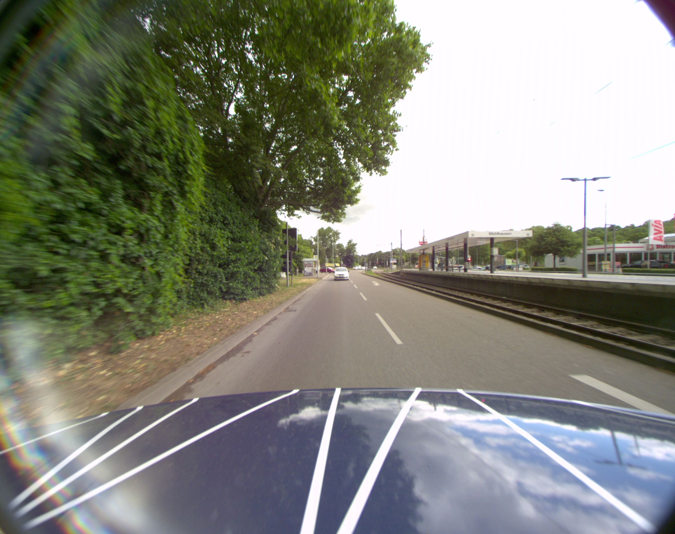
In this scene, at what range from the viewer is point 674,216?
26220 millimetres

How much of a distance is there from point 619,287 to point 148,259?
11.3 metres

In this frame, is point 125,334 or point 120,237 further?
point 125,334

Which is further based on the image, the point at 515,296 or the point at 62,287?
the point at 515,296

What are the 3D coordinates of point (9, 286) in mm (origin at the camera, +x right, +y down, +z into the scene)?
(-3152, 162, 2270)

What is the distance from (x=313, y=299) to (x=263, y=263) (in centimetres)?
330

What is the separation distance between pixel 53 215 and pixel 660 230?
47.9m

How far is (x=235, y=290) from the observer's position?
343 inches

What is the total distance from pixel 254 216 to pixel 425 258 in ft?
78.5

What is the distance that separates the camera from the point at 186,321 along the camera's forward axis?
6246 mm

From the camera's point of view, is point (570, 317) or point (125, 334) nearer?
point (125, 334)

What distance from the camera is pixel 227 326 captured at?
6.16 metres

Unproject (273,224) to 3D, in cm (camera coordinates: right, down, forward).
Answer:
(-360, -246, 1302)

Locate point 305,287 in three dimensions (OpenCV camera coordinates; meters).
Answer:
(-2.47, 1.31, 17.68)

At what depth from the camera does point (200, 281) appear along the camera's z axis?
702 centimetres

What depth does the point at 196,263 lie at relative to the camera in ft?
21.5

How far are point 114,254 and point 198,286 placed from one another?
370 centimetres

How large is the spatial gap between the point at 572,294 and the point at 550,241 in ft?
105

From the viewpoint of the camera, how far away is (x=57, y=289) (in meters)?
2.72

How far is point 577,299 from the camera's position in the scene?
848 centimetres

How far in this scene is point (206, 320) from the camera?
659 centimetres

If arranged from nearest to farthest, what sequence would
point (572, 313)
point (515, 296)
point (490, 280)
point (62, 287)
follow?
point (62, 287)
point (572, 313)
point (515, 296)
point (490, 280)

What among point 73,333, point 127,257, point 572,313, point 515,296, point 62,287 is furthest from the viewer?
point 515,296
